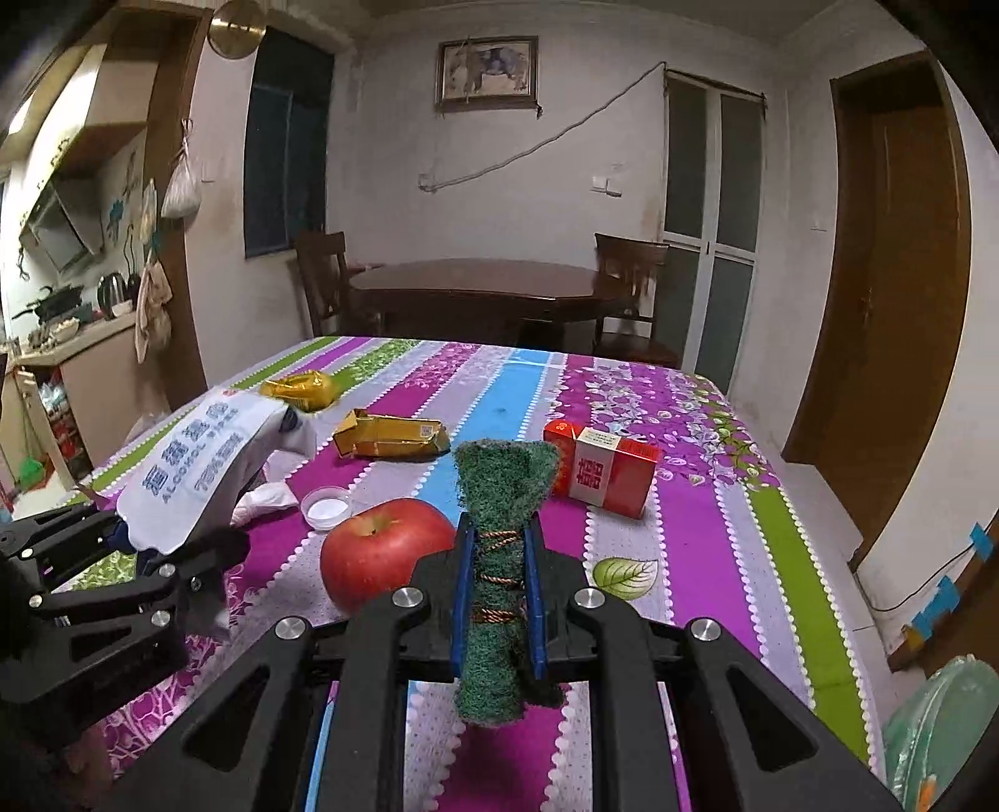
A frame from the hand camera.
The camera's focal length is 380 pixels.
[request] Sanity check: how long is the gold wrapper seen at (362, 435) really? (Unit: cm) Round it.
[reply] 11
[request] How far off is the gold wrapper seen at (362, 435) from whoever took this picture? (Unit: cm) Round it.
[reply] 33
